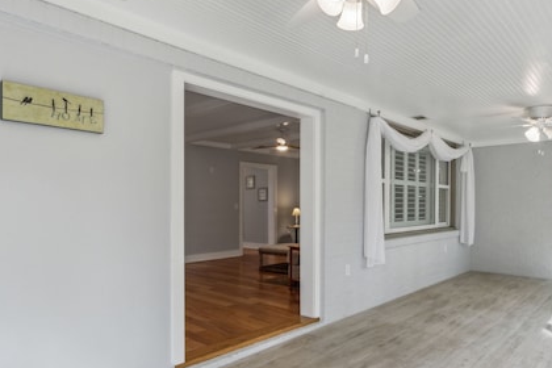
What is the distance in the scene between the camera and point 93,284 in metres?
2.37

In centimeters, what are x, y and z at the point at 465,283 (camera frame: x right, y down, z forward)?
(300, 157, 607)

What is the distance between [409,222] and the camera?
5.88 meters

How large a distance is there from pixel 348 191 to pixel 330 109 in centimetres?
89

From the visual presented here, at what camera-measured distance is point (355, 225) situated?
4.38 meters

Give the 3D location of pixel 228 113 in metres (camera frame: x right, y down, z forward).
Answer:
(-0.66, -0.97, 5.68)

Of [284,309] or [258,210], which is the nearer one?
[284,309]

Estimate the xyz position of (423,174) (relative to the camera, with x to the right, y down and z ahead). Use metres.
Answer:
(2.39, -0.15, 6.34)

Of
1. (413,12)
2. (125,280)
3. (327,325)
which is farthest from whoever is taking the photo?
(327,325)

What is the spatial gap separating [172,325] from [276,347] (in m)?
1.06

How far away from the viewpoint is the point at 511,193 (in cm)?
673

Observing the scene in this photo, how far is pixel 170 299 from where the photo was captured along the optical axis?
2731 millimetres

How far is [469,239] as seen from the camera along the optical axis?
6728 millimetres

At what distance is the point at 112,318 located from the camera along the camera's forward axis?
8.00ft

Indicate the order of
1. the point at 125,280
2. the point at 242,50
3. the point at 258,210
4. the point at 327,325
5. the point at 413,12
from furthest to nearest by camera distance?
the point at 258,210 > the point at 327,325 > the point at 242,50 > the point at 125,280 > the point at 413,12

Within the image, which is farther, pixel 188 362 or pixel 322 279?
pixel 322 279

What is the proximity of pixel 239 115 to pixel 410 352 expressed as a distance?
12.6ft

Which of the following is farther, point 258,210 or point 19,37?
point 258,210

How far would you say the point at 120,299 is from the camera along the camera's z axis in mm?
2484

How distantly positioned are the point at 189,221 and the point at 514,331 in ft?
19.1

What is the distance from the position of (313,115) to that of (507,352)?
2.75 meters

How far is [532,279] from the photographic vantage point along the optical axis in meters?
6.33

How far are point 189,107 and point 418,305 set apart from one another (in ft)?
12.7
